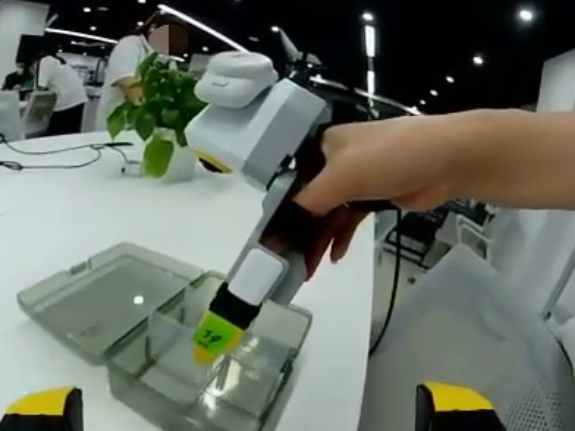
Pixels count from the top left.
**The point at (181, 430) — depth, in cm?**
Looks like 16.6 cm.

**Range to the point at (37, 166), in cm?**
Depth: 57.6 cm.

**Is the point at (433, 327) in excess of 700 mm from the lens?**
No

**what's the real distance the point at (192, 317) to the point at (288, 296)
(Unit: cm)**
It's about 14.9 cm.

